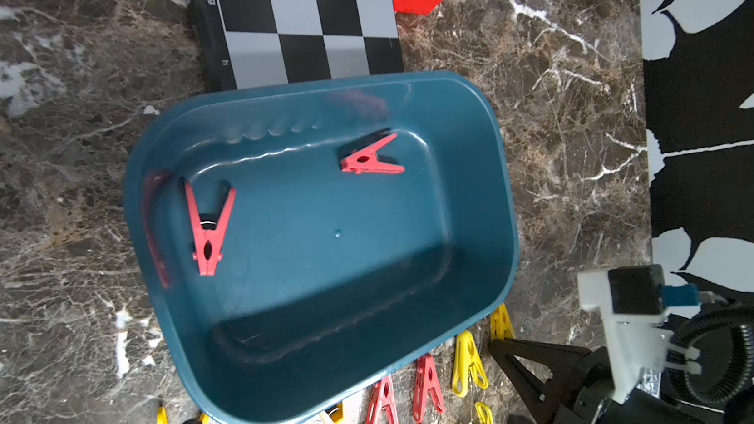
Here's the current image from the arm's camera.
Query: Distance of the storage box at (323, 276) relative to the checkered board at (299, 35)?
[a] 16cm
[b] 9cm
Result: a
Query: would the storage box be more than 12cm across
[a] No
[b] Yes
Result: b
